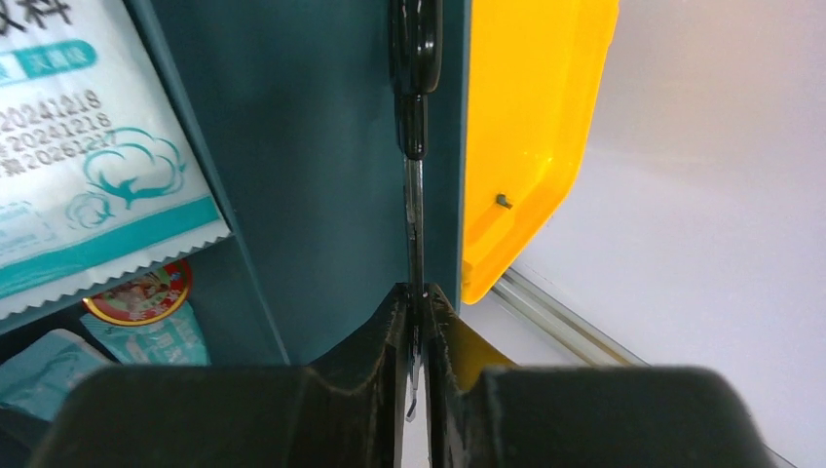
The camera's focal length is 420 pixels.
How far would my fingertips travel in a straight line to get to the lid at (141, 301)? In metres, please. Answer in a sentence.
I'd put it at 0.082 meters.
